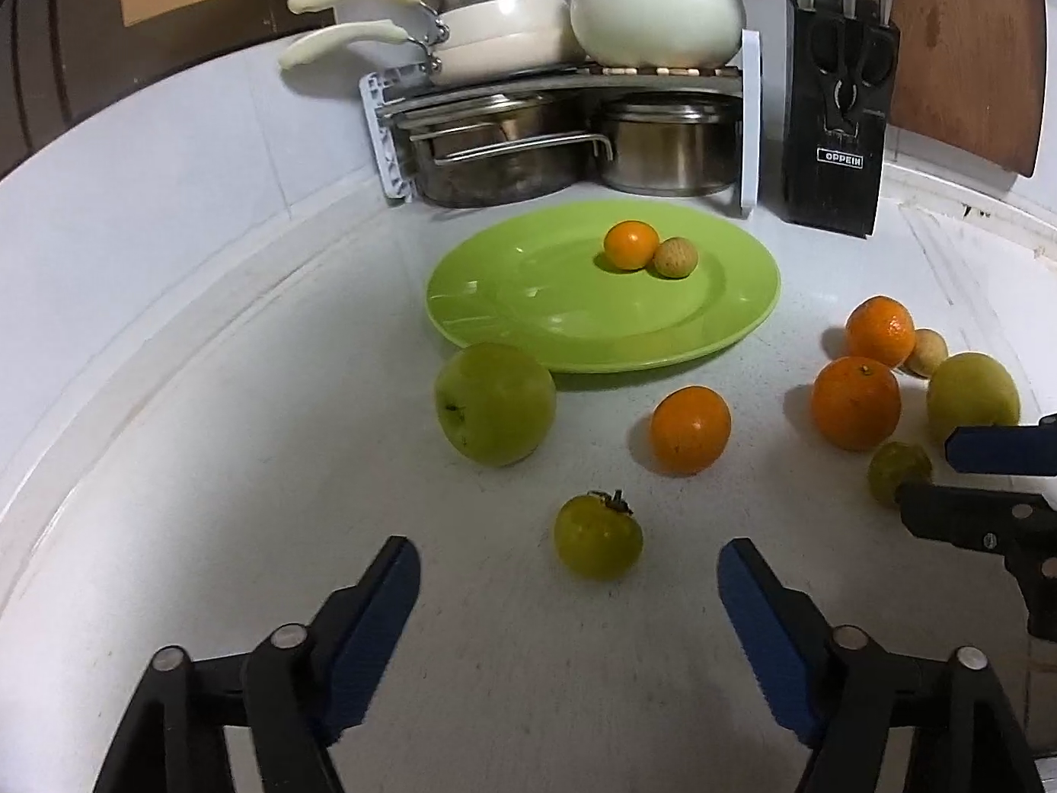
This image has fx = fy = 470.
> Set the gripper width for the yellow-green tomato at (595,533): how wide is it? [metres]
0.028 metres
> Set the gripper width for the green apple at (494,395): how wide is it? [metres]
0.047 metres
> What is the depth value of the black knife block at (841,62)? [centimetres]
23.1 centimetres
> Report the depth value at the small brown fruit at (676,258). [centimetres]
27.3 centimetres
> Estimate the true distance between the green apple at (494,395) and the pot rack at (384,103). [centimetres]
44.5 centimetres
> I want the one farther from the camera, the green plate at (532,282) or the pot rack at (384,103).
the pot rack
